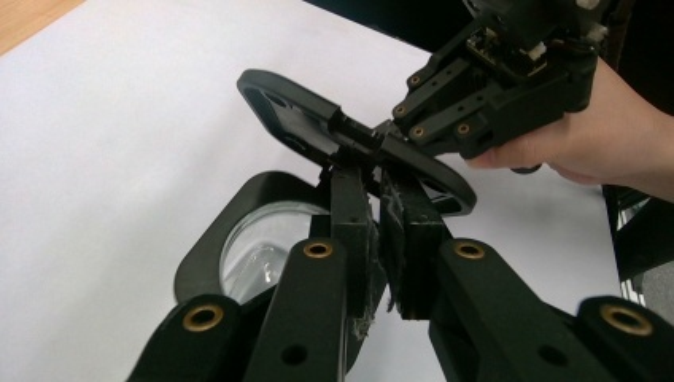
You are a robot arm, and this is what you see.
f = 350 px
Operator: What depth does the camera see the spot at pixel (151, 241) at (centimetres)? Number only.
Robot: 20.8
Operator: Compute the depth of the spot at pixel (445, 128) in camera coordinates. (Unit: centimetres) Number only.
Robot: 17.3
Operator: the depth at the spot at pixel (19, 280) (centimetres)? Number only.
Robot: 18.2
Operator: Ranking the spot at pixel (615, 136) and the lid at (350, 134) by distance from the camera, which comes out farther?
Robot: spot at pixel (615, 136)
